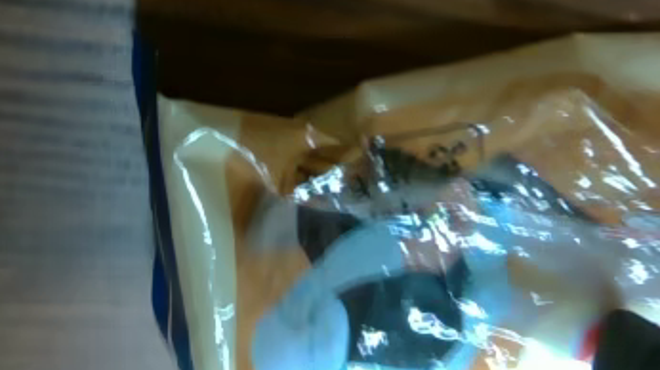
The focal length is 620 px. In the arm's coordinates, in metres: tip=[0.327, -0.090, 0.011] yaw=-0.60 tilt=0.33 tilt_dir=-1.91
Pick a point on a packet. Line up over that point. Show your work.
Packet: pixel (409, 231)
Going straight down, the gripper lands at: (260, 345)
Gap right in the image ≈ 0.021 m
Gap up in the image ≈ 0.021 m
Image right, in the arm's axes = (cos(yaw), sin(yaw)) = (cos(-0.60), sin(-0.60)) = (0.825, -0.565)
Image up, in the arm's axes = (-sin(yaw), cos(yaw)) = (0.565, 0.825)
Move = gap right × image right + gap up × image up = 0.021 × (0.825, -0.565) + 0.021 × (0.565, 0.825) = (0.029, 0.005) m
Target = tip + move = (0.327, -0.090) + (0.029, 0.005) = (0.356, -0.085) m
Distance to move = √(0.029² + 0.005²) = 0.029 m
Already lined up (within 0.02 m)? 0.029 ≥ 0.02, so no
